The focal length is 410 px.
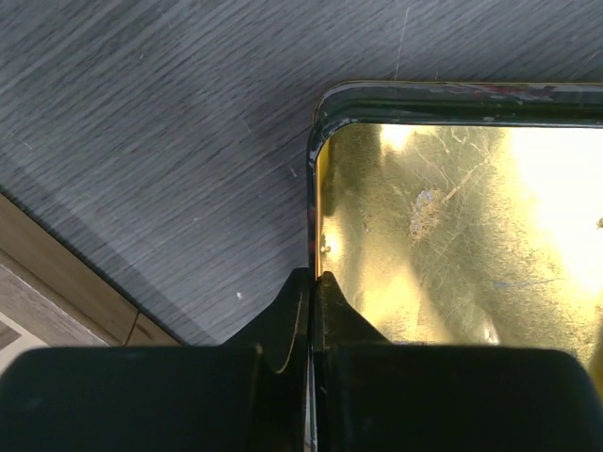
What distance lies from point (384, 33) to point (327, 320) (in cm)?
10.3

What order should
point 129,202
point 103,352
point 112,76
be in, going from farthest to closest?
point 129,202 > point 112,76 > point 103,352

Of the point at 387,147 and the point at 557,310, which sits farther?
the point at 557,310

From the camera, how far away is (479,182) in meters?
0.161

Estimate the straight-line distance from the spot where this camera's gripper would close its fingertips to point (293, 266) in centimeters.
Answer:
3.2

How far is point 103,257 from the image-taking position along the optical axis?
0.169 metres

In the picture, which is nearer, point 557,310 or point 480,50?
point 480,50

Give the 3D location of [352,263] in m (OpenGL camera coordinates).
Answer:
(0.022, -0.016, -0.176)

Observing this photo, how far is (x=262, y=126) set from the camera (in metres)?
0.151

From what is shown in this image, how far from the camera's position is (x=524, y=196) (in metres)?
0.164

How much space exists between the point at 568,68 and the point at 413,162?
0.070m

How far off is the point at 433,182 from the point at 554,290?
8.4cm

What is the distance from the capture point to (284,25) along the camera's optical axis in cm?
13.6

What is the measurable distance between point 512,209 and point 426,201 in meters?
0.037

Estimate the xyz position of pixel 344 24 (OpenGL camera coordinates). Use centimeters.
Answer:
(1.5, 6.9, -13.8)

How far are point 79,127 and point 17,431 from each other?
5.41 inches

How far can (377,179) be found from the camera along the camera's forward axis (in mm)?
159

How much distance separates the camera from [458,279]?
181mm

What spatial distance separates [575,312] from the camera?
18.9 cm

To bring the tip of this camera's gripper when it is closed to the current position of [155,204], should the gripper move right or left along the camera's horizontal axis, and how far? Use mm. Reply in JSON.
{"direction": "left", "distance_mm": 60}

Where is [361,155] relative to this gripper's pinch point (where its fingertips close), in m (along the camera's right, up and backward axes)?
(0.019, 0.047, -0.006)

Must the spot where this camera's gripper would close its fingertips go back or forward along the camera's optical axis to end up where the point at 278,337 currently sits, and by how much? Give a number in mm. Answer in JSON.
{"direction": "back", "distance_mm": 66}

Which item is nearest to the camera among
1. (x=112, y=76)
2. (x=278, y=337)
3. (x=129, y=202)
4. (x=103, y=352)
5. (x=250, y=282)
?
(x=103, y=352)

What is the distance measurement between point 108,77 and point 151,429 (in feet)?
0.450

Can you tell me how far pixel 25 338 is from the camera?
153mm

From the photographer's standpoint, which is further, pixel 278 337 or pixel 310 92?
pixel 310 92

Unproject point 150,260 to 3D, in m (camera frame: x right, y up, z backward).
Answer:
(-0.063, -0.014, -0.172)
